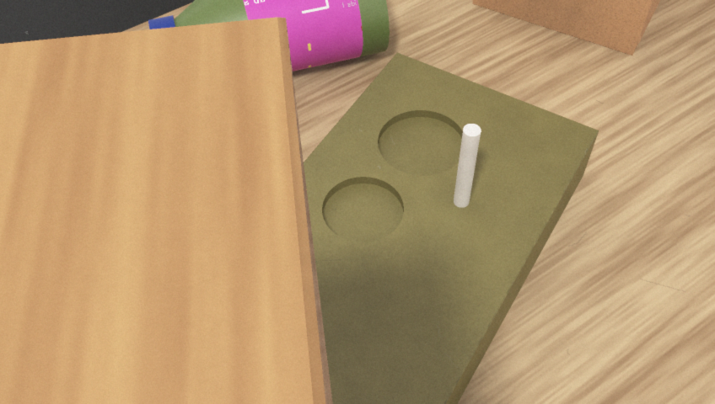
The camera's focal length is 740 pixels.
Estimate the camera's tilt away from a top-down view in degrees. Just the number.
37
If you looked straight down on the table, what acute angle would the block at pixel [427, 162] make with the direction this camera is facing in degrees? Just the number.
33
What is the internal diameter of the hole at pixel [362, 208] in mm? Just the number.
35
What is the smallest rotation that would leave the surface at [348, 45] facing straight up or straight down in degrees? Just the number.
84
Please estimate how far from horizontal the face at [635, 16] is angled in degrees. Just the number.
90
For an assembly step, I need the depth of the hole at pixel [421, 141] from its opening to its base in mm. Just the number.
5
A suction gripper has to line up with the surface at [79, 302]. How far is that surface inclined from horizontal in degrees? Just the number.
0
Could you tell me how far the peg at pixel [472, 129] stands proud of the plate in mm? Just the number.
45
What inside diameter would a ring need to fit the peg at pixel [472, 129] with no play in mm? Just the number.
7
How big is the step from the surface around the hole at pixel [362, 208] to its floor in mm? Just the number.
5
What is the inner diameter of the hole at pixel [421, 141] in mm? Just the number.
41
